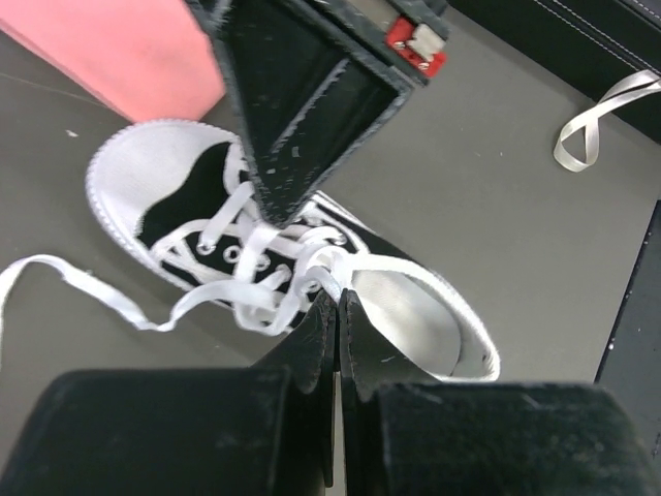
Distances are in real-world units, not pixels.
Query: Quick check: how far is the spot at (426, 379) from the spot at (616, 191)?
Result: 14.5 in.
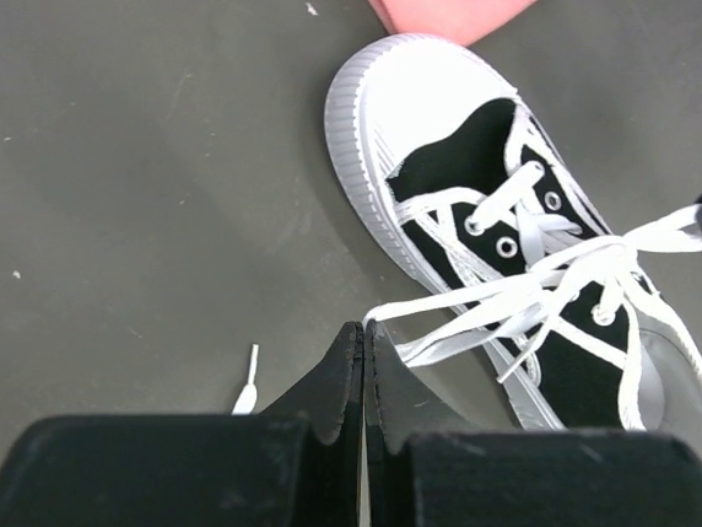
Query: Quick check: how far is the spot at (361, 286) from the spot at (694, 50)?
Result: 10.7 in.
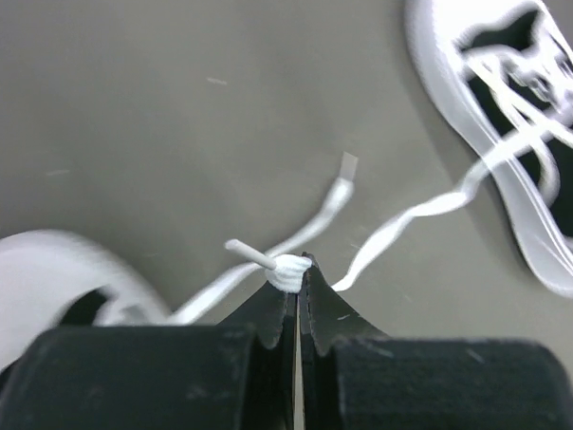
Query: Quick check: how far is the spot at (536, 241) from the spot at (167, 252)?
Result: 9.6 in.
